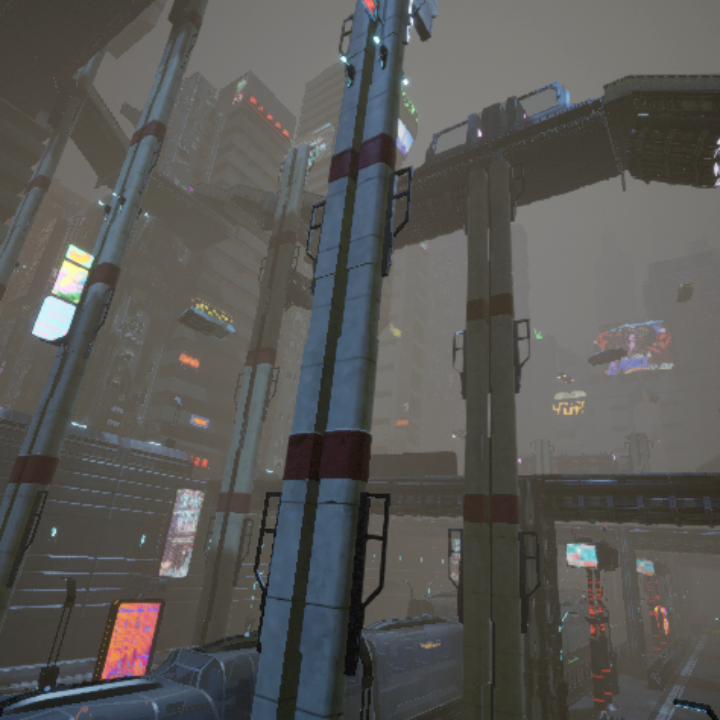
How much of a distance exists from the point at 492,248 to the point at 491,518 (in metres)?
12.6

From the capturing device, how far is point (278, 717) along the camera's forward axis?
9.85 metres

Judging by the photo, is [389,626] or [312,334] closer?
[312,334]

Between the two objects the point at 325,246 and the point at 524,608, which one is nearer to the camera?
the point at 325,246

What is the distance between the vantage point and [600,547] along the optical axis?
97.2ft

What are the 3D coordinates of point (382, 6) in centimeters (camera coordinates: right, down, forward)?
(80, -1251, 1700)

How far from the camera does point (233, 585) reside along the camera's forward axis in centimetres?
2633

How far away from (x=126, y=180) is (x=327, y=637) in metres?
24.9

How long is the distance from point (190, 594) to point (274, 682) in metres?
32.5

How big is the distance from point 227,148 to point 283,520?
6213 cm

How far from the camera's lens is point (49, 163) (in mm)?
36872

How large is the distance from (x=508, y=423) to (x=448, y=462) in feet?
52.8

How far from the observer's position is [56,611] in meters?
31.0

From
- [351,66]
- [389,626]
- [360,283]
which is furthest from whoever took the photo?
[389,626]

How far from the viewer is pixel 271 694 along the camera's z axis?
10029 mm

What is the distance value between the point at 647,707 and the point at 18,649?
126 ft

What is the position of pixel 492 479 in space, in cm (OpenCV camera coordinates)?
(540, 480, 1950)

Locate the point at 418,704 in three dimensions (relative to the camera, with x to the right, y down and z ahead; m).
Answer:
(2.32, 13.44, 19.12)

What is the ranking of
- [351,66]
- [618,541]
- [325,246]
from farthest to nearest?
[618,541] > [351,66] > [325,246]

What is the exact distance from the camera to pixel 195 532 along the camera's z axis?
128 ft

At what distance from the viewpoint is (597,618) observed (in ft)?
96.2

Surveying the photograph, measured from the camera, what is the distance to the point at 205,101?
6127cm

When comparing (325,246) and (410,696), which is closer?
(325,246)
